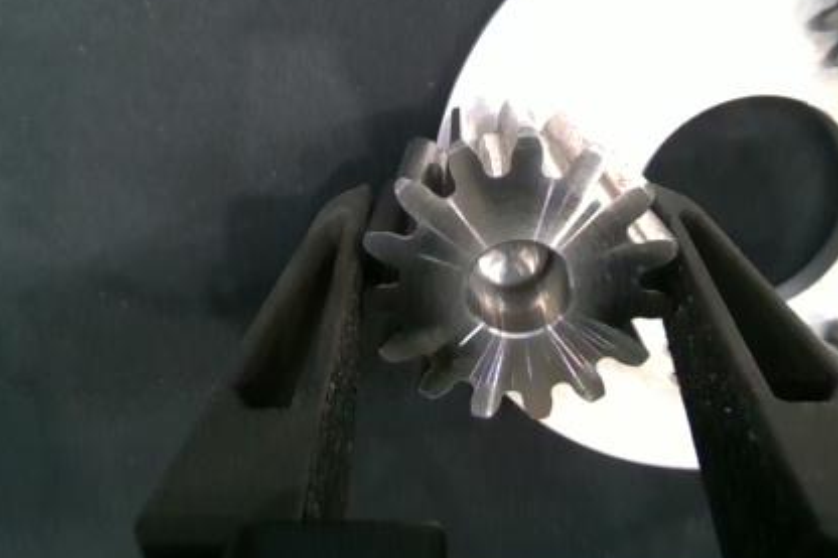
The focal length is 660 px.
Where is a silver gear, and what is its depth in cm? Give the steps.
Position in the image: (520, 262)
Endpoints: (466, 381), (567, 164)
Size in the image = √((567 − 466)² + (381 − 164)²) = 239 px
Physical size ≈ 3.8 cm
Distance from the camera = focal length × physical size ÷ size in the image = 660 × 3.8 ÷ 239 = 10.5 cm
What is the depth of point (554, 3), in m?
0.126
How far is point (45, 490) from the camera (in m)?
0.180
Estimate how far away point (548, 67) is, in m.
0.131
